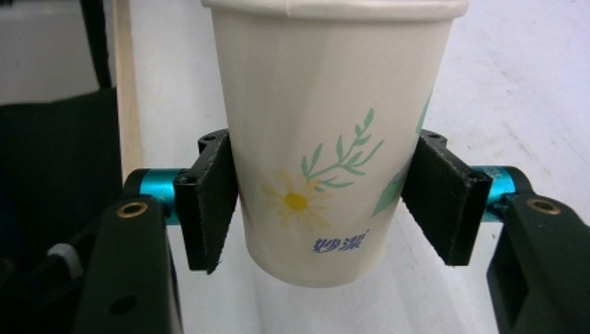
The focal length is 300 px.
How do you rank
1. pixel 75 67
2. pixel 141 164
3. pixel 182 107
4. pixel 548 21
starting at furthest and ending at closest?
pixel 75 67 > pixel 548 21 > pixel 182 107 > pixel 141 164

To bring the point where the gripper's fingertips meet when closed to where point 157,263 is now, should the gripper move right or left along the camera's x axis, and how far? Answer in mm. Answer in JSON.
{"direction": "left", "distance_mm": 33}

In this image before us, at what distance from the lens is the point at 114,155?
0.291m

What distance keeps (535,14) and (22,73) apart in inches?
50.88

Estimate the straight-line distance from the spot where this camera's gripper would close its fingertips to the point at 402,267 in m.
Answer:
0.096

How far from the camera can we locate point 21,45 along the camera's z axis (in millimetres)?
1007

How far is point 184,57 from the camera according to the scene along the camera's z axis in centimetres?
23.5

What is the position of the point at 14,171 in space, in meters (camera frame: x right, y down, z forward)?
(-0.253, 0.005, 0.272)

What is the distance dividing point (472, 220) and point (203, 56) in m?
0.224

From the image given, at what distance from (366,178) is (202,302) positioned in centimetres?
12.4

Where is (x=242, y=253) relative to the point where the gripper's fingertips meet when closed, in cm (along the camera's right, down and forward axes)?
(-3.8, 4.2, 5.7)

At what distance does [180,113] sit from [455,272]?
20.3 centimetres

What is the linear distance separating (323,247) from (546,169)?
216mm

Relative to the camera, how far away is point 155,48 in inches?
9.36

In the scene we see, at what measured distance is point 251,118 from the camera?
73 millimetres

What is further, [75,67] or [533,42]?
[75,67]

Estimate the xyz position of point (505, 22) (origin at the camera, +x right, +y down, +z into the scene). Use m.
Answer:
(0.206, -0.140, 0.293)

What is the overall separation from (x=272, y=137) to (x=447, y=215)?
4.8cm

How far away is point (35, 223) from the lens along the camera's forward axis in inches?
10.34

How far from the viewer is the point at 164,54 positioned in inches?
9.24

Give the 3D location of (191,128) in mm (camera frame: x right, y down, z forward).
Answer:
(-70, -26, 205)

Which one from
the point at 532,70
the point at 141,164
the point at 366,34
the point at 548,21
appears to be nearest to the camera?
the point at 366,34

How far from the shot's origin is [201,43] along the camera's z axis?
0.244m

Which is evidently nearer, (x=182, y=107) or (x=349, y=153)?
(x=349, y=153)

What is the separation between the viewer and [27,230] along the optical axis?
0.852ft

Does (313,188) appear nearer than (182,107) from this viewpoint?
Yes

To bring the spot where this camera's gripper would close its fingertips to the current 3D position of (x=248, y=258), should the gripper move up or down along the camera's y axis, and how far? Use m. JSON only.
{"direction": "down", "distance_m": 0.045}
